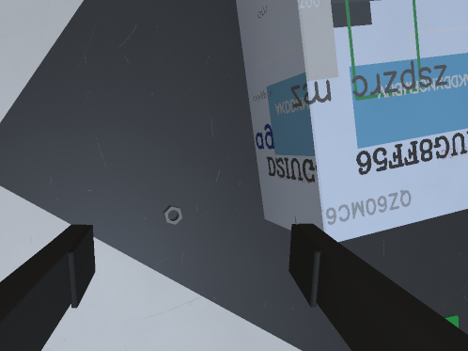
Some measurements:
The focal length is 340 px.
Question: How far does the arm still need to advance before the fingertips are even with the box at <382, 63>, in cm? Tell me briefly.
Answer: Close to 3.0 cm.

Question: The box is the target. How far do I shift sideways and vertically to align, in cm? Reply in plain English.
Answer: 9.0 cm right and 7.9 cm up in the gripper's own frame.

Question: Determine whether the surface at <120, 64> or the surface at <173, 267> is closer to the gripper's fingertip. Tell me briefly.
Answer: Closer one's the surface at <173, 267>.

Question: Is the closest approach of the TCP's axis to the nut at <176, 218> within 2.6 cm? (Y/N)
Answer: Y

